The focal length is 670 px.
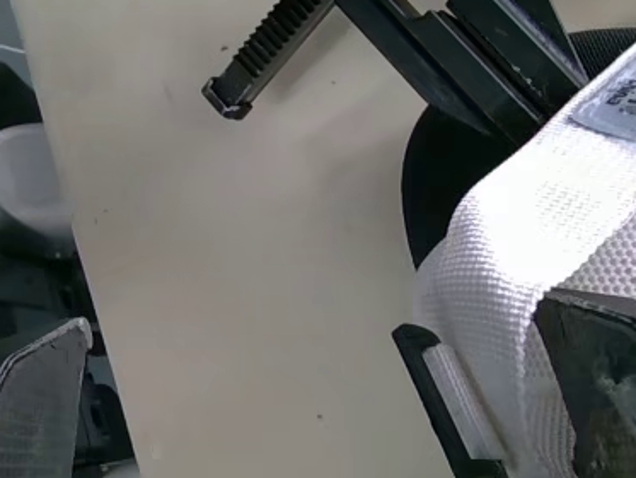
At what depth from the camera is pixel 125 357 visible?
21.1 centimetres

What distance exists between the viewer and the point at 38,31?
0.841 ft

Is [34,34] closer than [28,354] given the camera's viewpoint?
No

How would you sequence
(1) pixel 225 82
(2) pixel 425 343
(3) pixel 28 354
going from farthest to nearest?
(1) pixel 225 82 > (2) pixel 425 343 > (3) pixel 28 354

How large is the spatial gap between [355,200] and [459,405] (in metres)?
0.089

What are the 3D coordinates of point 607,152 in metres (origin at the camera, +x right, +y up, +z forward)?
(0.045, 0.013, 0.108)

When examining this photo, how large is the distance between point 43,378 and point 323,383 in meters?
0.107

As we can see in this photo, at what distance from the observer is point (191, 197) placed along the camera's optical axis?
0.695 ft

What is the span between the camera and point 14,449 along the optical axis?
0.072 metres

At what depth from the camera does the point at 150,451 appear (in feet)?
0.658

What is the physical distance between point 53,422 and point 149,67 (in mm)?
168

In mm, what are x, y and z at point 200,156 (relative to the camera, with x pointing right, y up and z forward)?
(-38, 26, 214)

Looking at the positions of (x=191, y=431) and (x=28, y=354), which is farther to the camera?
(x=191, y=431)

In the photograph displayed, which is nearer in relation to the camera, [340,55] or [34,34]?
[340,55]

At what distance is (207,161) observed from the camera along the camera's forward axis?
21.2cm

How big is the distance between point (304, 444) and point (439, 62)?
0.348 feet

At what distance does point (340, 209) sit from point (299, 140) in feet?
0.085

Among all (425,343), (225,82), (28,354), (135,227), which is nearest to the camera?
(28,354)

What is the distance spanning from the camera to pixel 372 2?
0.452 feet

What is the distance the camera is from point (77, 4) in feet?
0.818

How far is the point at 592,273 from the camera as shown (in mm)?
108

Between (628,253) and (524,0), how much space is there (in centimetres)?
5.1

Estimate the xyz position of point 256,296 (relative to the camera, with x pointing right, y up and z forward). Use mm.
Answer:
(-19, -17, 196)
